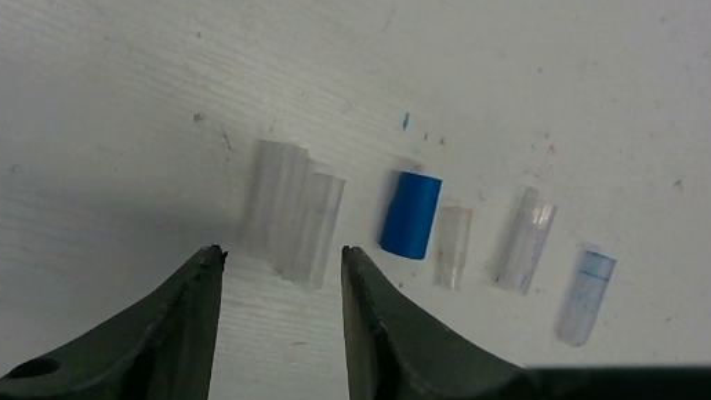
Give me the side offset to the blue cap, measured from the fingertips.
Right: 4.3 cm.
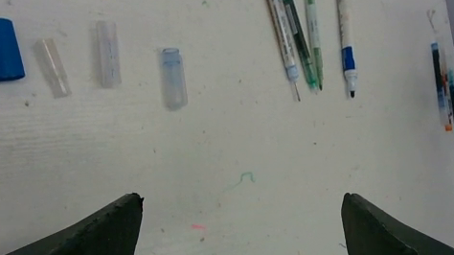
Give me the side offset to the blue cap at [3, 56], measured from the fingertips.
Left: 13.0 cm.
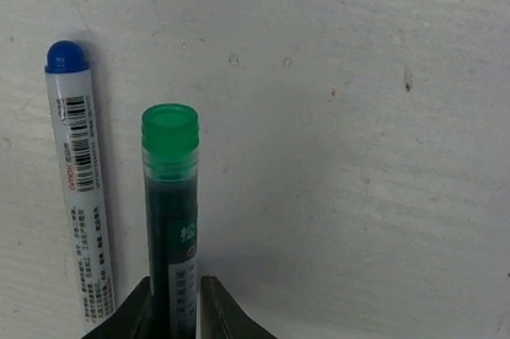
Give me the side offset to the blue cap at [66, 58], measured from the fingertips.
Left: 2.8 cm.
